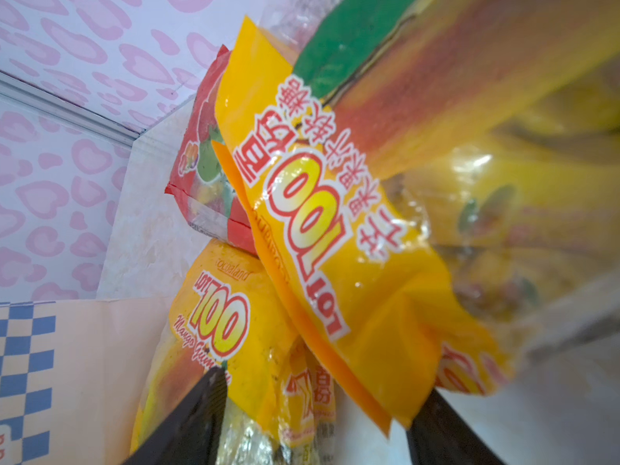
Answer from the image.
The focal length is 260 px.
After a vertical flip (top swapped with bottom), which half of the image would the red fruit packet at (201, 190) be in, right or left?
left

Which of the red fruit packet at (201, 190) or the mango packet at (230, 327) leaves more empty space between itself and the bottom of the image?
the red fruit packet

Pulling a blind down over this picture from the top, which disappears first: the red fruit packet at (201, 190) or the mango packet at (230, 327)?
the red fruit packet

To move the red fruit packet at (201, 190) toward the frame edge it is already nearest, should the wrist yaw right or left?
right

